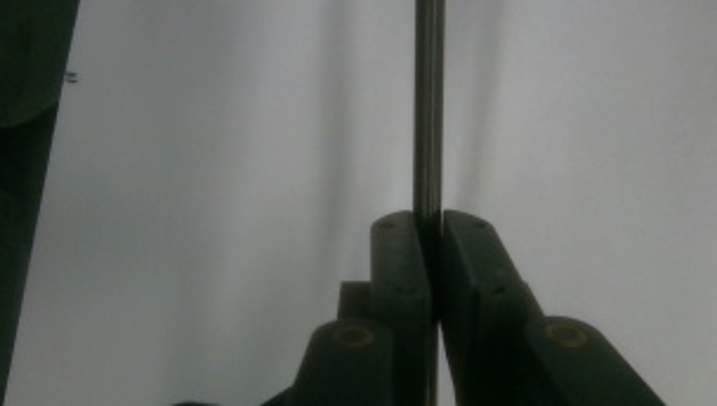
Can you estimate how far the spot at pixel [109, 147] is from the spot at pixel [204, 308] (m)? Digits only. 0.050
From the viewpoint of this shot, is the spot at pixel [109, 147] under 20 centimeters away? yes
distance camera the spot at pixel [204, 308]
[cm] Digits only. 14.4
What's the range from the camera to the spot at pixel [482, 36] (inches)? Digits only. 5.9
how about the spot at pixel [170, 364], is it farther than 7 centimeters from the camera yes
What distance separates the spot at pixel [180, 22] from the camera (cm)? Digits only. 14.2
